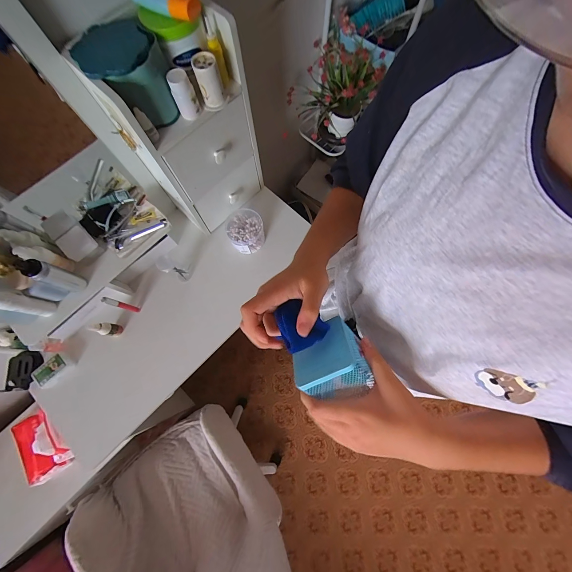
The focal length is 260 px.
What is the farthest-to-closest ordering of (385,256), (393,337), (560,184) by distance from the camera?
(393,337) → (385,256) → (560,184)

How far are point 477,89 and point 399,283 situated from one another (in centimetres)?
15.9

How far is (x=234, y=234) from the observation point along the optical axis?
68.2cm

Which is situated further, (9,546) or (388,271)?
(9,546)

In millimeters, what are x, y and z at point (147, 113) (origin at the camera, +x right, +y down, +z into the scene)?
(-231, -289, 434)

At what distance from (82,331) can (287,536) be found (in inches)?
49.55

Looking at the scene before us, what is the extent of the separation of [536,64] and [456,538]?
173.9 cm

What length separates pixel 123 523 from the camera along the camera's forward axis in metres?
0.776

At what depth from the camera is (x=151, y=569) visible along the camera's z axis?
0.744 metres

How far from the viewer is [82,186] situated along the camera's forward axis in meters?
0.731

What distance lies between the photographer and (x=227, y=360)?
1.304 meters

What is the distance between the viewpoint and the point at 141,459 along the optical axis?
0.892m

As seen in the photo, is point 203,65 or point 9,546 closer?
point 203,65

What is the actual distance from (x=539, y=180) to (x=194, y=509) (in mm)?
1120

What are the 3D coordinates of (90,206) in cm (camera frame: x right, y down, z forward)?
(-47.0, -19.1, 62.5)

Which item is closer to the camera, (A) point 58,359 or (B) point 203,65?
(B) point 203,65

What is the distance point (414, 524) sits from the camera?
3.816 ft

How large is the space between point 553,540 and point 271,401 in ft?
4.739

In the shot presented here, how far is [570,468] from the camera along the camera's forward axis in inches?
9.98

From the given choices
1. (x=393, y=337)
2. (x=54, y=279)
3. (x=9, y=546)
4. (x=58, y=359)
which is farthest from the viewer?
(x=9, y=546)

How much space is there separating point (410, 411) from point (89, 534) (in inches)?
39.79

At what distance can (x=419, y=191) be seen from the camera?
226 mm

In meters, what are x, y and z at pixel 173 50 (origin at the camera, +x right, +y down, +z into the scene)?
(-0.185, -0.387, 0.428)
